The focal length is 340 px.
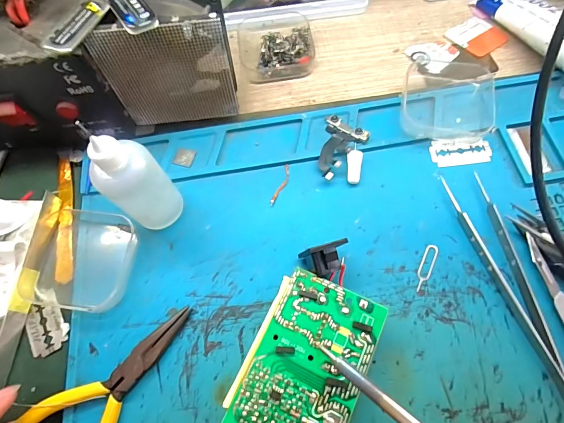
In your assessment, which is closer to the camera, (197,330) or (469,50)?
(197,330)

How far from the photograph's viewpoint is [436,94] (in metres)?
0.26

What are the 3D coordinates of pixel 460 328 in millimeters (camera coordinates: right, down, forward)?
(106, 69, 202)

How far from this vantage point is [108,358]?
20.5cm

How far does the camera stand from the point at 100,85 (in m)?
0.21

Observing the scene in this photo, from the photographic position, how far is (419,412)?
0.19 m

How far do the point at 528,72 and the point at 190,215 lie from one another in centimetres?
29.2

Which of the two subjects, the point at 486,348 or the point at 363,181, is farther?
the point at 363,181

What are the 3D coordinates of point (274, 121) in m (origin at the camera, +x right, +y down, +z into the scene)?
(-0.006, -0.070, 0.263)

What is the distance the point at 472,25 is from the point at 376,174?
0.18m

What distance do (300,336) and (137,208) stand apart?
12.1 centimetres

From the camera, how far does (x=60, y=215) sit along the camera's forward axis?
244mm

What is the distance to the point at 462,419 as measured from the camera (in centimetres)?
18.5

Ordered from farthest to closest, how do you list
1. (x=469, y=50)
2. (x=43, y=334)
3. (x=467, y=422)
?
(x=469, y=50), (x=43, y=334), (x=467, y=422)

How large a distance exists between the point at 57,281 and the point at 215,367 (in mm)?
119

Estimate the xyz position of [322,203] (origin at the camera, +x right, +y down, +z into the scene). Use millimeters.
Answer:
(28, -6, 238)

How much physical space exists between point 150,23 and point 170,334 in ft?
0.59

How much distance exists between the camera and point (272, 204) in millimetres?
238

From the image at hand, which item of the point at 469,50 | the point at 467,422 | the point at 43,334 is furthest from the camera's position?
the point at 469,50

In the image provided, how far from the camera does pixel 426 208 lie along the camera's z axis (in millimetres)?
232

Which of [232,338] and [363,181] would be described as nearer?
[232,338]

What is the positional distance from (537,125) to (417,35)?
6.51 inches

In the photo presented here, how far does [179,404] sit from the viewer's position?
7.65 inches
